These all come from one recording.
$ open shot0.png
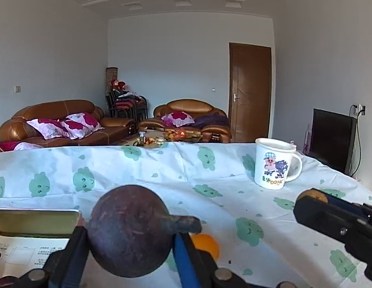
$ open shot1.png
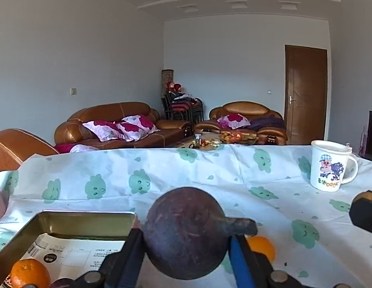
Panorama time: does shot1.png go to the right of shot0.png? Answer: no
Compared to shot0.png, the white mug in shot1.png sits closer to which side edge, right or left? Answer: right
